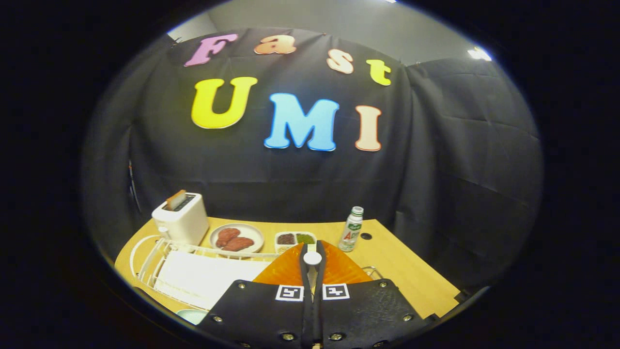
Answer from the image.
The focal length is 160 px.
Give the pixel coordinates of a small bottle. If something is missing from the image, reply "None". 351,229
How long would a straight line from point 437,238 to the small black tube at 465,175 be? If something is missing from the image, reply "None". None
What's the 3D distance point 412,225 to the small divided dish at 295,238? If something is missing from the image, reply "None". roughly 76.7 cm
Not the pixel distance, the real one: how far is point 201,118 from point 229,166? roughly 30.7 cm
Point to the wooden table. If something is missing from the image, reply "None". 407,276
